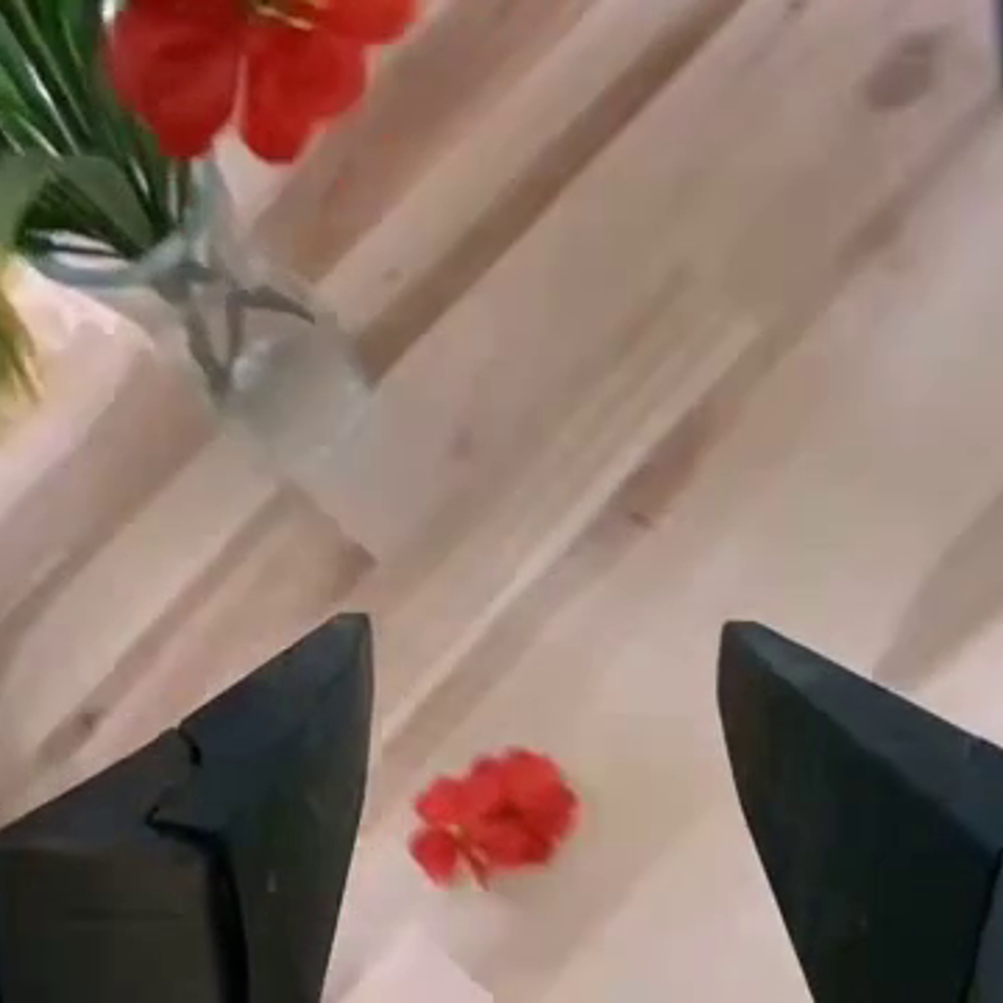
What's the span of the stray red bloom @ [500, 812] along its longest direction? approximately 5.3 centimeters
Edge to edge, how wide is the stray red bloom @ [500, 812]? approximately 3.3 centimeters
